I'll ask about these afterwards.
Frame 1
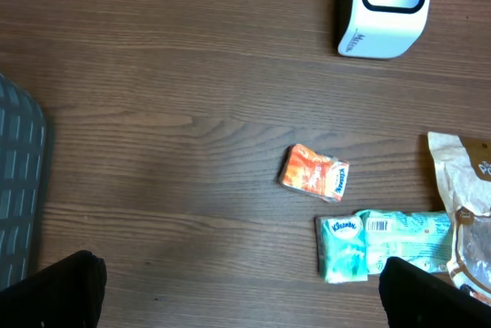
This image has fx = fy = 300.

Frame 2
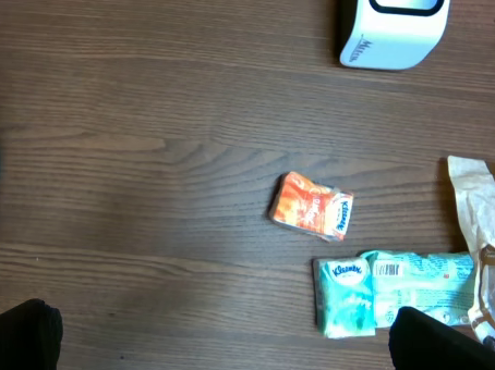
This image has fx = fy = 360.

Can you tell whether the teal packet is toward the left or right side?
right
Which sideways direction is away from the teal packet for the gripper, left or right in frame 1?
left
